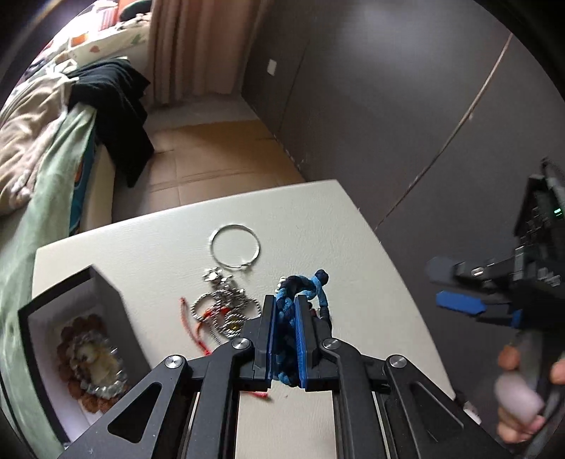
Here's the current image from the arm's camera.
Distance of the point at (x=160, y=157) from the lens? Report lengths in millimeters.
890 millimeters

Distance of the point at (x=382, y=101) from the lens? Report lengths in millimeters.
527 millimeters

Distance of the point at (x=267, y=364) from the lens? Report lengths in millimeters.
65 millimeters

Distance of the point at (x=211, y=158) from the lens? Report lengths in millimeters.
947 millimeters

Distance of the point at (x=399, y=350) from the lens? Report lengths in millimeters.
185 millimeters

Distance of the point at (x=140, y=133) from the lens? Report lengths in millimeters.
724 millimeters

